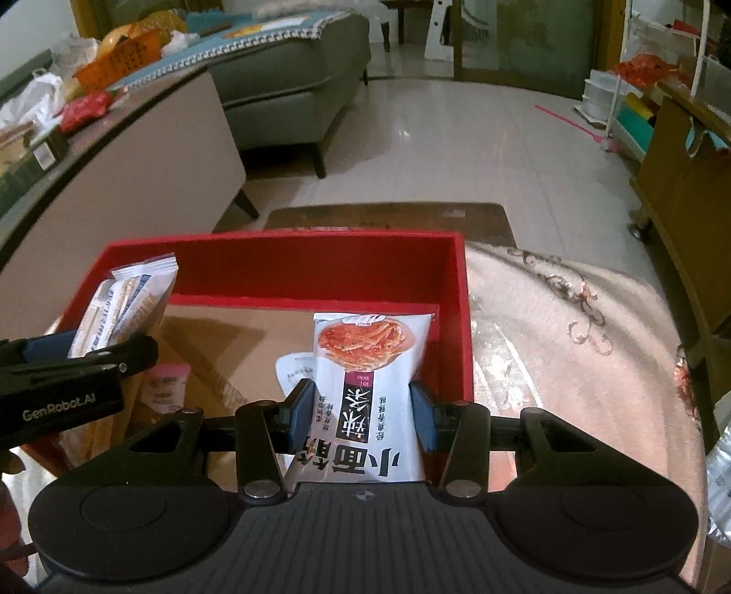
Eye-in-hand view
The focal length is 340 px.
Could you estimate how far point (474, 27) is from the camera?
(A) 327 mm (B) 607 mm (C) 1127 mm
C
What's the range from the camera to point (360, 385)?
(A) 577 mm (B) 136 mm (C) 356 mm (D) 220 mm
B
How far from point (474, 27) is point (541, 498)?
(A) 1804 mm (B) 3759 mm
A
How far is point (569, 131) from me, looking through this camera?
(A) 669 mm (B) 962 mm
B
